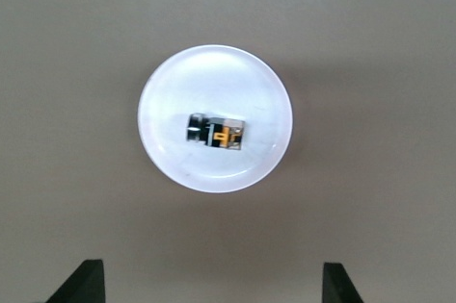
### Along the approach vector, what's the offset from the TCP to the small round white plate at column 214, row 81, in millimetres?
305 mm.

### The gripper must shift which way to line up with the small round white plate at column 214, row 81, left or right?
Left.

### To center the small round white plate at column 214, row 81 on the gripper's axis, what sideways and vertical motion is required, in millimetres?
Left: 19 mm and up: 92 mm.

